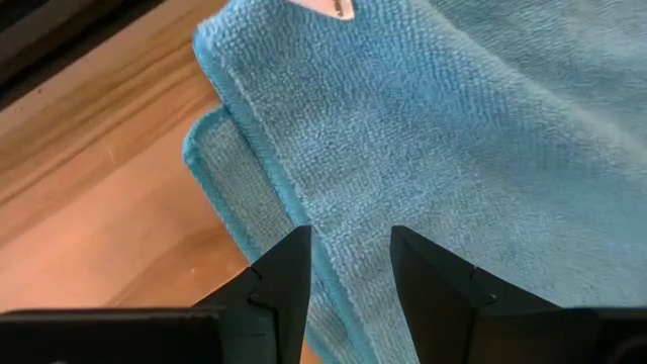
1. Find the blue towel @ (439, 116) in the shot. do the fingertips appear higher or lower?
lower
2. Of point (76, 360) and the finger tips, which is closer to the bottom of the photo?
point (76, 360)
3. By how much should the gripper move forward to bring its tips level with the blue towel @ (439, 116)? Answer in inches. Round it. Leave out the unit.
1
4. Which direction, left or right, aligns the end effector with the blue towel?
right
